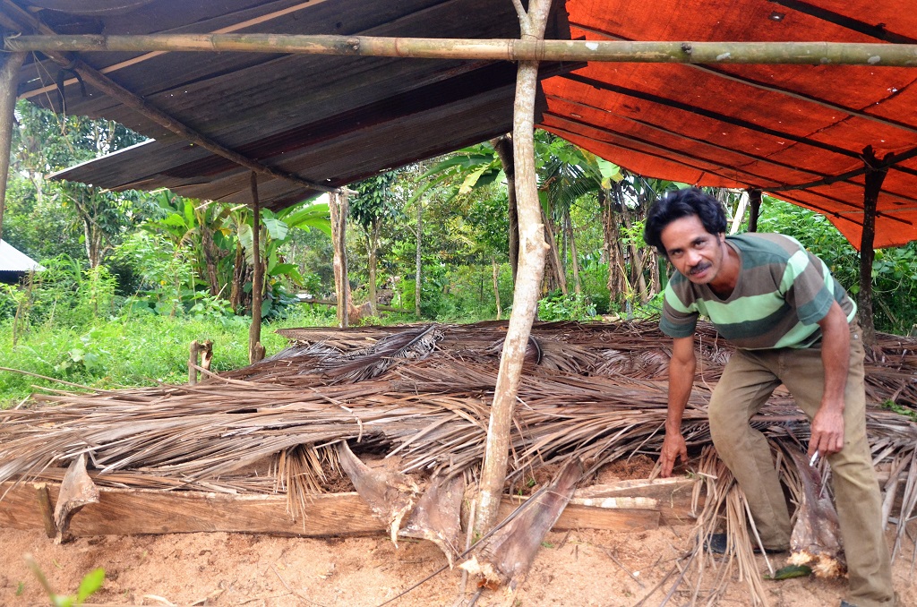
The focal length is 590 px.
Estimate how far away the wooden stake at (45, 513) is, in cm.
235.4
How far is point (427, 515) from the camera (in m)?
2.121
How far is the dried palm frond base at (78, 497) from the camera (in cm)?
218.6
